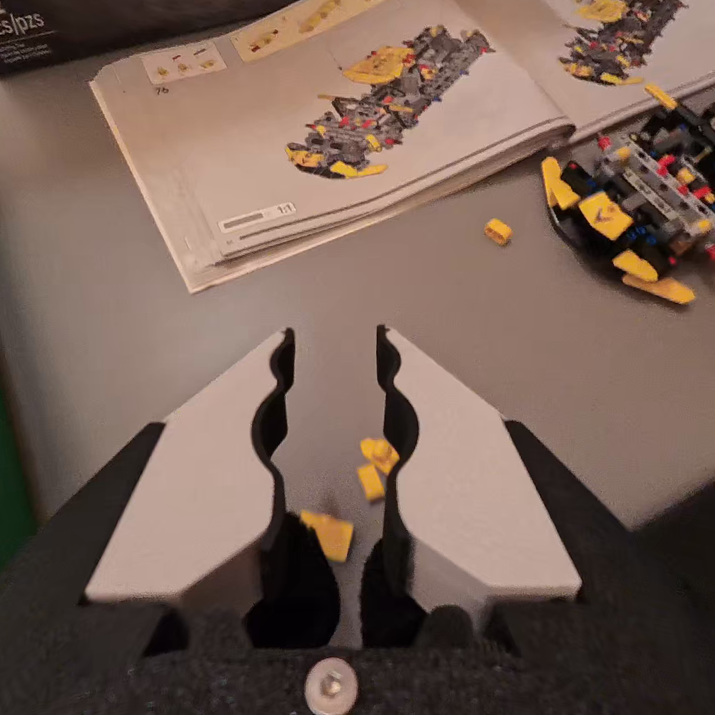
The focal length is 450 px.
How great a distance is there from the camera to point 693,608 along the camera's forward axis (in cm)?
18.1

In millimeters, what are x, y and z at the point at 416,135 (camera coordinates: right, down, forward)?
(38, -143, 304)

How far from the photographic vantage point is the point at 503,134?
0.300 m

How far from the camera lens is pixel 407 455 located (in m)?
0.099

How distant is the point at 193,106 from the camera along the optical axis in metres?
0.307

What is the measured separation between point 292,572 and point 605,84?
39.3 cm

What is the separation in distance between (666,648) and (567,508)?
0.073ft

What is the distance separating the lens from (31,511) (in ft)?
0.627

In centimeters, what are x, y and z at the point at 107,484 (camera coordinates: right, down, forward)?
(-4.4, 2.3, 7.7)

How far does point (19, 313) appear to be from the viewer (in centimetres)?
23.4

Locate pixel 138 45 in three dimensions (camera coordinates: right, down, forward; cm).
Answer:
(-16.0, -22.4, 33.1)

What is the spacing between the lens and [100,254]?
0.834 ft

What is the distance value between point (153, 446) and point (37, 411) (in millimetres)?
173

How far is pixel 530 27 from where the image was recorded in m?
0.371

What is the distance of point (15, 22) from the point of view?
28.5 centimetres
